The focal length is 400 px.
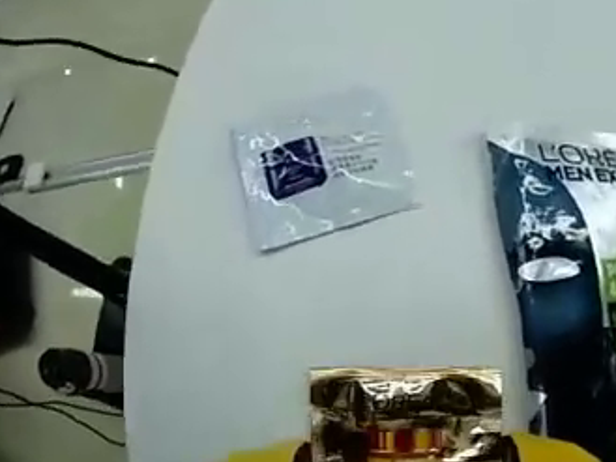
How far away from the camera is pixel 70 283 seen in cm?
95.7

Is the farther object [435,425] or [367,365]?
[367,365]

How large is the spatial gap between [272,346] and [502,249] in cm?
8.9

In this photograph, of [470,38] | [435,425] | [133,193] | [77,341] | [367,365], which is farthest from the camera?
[133,193]

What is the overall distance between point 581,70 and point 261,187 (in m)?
0.172

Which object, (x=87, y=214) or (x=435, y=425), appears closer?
(x=435, y=425)

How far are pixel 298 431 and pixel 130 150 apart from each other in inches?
45.94

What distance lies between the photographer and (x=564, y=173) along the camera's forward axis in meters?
0.136

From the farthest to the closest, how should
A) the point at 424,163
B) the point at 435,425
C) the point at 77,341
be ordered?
the point at 77,341, the point at 424,163, the point at 435,425

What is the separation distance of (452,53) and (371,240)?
0.338 feet

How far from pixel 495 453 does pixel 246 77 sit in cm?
17.7

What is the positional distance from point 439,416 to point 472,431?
0.037 feet

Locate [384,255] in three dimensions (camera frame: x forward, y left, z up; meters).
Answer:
(0.136, -0.027, -0.008)

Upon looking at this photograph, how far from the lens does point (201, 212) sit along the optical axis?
0.495 ft

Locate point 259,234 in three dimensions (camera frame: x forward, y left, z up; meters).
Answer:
(0.144, 0.018, -0.001)

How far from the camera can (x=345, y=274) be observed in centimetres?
13.5

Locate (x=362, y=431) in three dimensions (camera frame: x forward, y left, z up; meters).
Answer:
(0.102, -0.014, -0.057)

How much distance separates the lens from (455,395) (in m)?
0.101

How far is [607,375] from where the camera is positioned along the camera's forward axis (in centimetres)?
10.7

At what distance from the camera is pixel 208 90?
0.173 metres

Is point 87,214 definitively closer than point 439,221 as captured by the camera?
No

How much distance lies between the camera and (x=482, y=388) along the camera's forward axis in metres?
0.100

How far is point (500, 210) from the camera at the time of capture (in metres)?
0.134
